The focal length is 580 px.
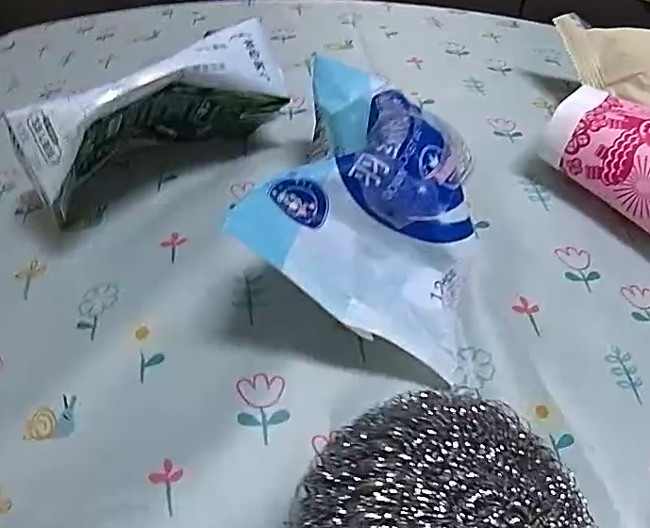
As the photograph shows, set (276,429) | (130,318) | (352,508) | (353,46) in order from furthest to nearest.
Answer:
(353,46) → (130,318) → (276,429) → (352,508)

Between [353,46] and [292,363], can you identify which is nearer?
[292,363]

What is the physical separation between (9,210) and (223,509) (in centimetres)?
18.4

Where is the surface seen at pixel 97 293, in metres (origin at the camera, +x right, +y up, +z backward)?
(-0.086, -0.007, -0.209)

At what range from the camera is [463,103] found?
300 mm

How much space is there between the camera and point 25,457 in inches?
6.42

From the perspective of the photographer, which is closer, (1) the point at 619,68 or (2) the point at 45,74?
(1) the point at 619,68

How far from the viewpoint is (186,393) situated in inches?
7.01

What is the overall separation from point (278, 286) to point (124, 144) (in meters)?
0.117

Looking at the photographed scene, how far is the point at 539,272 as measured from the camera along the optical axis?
0.215m

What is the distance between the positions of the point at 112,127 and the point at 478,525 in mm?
208

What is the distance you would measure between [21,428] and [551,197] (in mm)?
232

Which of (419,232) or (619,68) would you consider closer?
(419,232)

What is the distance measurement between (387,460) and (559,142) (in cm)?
17.4

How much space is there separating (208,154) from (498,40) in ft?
0.725

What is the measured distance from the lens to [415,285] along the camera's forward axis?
0.183m

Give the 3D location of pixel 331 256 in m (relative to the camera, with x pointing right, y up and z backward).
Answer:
(0.002, 0.002, -0.173)

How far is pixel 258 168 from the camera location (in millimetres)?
257

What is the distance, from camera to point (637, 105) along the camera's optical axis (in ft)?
0.796

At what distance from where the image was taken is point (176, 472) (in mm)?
159

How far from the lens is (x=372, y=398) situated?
176mm

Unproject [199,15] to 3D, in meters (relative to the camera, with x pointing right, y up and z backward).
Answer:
(-0.096, 0.184, -0.392)

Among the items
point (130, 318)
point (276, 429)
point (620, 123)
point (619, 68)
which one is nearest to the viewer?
point (276, 429)
